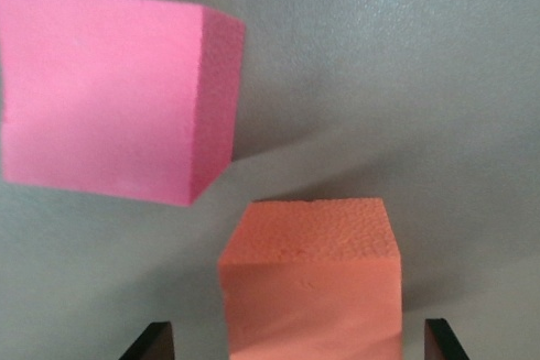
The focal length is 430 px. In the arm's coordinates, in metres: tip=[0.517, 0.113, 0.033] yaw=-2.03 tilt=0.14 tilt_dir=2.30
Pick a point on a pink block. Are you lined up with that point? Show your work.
Pink block: pixel (120, 83)
Going straight down, the gripper lands at: (299, 325)
Error right in the picture: about -0.046 m
Error up in the picture: about 0.093 m
Picture right, in the arm's axes = (cos(yaw), sin(yaw)) = (cos(-2.03), sin(-2.03)) = (-0.443, -0.896)
Picture up, in the arm's axes = (-sin(yaw), cos(yaw)) = (0.896, -0.443)
Move = error right * picture right + error up * picture up = -0.046 * (-0.443, -0.896) + 0.093 * (0.896, -0.443) = (0.104, 0.000) m
Target = tip + move = (0.517, 0.113) + (0.104, 0.000) = (0.621, 0.113) m
Length of the move = sqrt(0.104^2 + 0.000^2) = 0.104 m
Lined up (within 0.02 m)? 0.104 >= 0.02, so no
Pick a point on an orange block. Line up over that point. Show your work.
Orange block: pixel (311, 268)
Going straight down, the gripper lands at: (299, 325)
Error right in the picture: about 0.007 m
Error up in the picture: about 0.036 m
Picture right, in the arm's axes = (cos(yaw), sin(yaw)) = (cos(-2.03), sin(-2.03)) = (-0.443, -0.896)
Picture up, in the arm's axes = (-sin(yaw), cos(yaw)) = (0.896, -0.443)
Move = error right * picture right + error up * picture up = 0.007 * (-0.443, -0.896) + 0.036 * (0.896, -0.443) = (0.029, -0.022) m
Target = tip + move = (0.517, 0.113) + (0.029, -0.022) = (0.546, 0.091) m
Length of the move = sqrt(0.029^2 + (-0.022)^2) = 0.036 m
Lined up before moving (within 0.02 m)? 0.036 >= 0.02, so no
